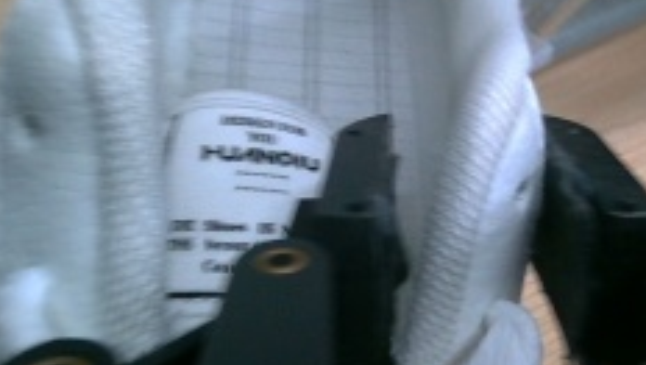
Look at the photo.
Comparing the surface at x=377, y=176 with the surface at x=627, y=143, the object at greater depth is the surface at x=627, y=143.
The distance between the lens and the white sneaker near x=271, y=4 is 0.151 meters.
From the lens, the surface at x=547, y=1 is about 0.157 meters away.
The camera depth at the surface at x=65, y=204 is 0.094 meters.
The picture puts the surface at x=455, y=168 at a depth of 0.086 meters.
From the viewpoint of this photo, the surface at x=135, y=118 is 0.095 meters away.
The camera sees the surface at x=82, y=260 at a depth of 0.093 meters.
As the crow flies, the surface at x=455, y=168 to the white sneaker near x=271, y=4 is 0.084 meters.
